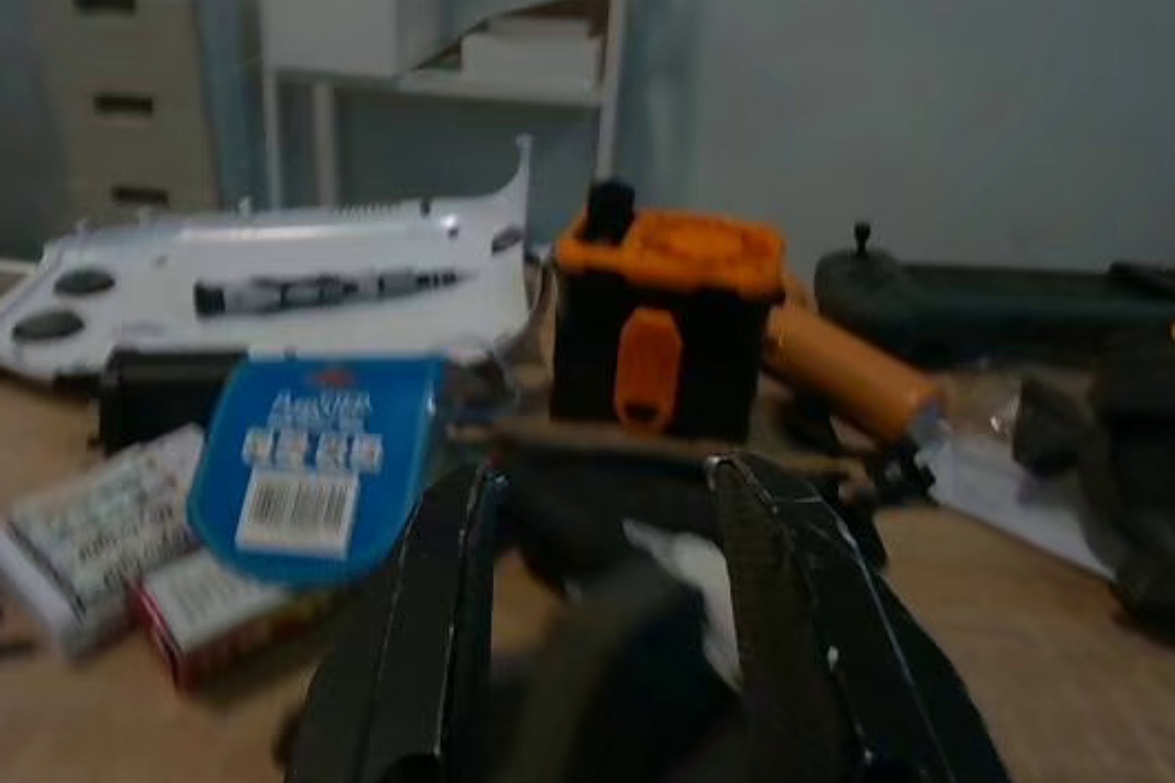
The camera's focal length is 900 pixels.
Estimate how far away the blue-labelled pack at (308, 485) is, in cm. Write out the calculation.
True span ~ 7.3 cm
Endpoints: (296, 585), (325, 359)
Span in pixels = sqrt((325 - 296)**2 + (585 - 359)**2) = 228 px
Depth = focal length * true span / span in pixels = 900 * 7.3 / 228 = 28.8 cm
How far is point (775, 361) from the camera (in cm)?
40.1
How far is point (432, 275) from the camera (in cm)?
46.7
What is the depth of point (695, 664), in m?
0.169
